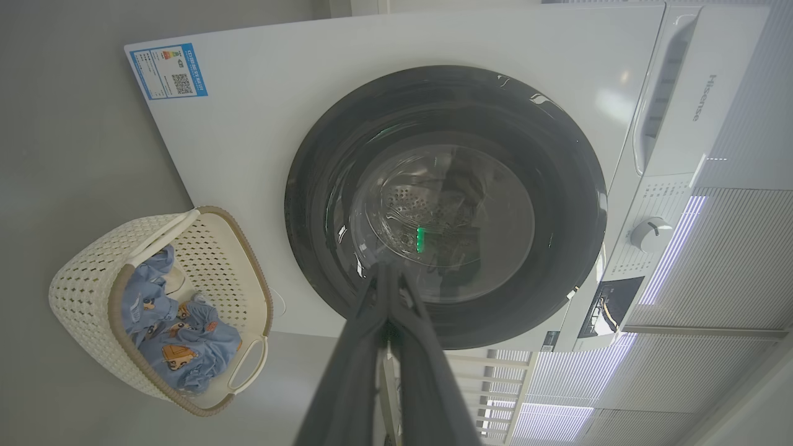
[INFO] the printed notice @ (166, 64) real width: 7 centimeters
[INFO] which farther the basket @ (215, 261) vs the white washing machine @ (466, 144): the basket
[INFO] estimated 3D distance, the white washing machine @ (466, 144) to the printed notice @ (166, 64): 41 centimeters
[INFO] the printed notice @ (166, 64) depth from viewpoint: 40 centimeters
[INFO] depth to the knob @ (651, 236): 43 centimeters
